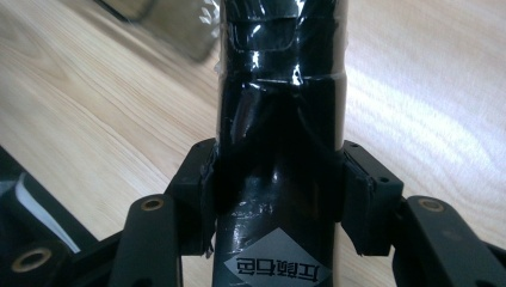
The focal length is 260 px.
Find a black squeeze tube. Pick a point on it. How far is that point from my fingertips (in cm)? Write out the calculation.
Where the fingertips would meet: at (273, 158), depth ≈ 11.2 cm
Black squeeze tube: at (278, 156), depth ≈ 7.6 cm
Ahead = object depth - fingertip depth = 7.6 - 11.2 = -3.6 cm
Right of the fingertips ≈ -0.1 cm
Down from the fingertips ≈ -0.3 cm
Distance = √(ahead² + right² + down²) = √((-3.6)² + (-0.1)² + (-0.3)²) = 3.6 cm
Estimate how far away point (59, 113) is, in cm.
24.1
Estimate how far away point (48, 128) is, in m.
0.245
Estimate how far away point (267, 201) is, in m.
0.078
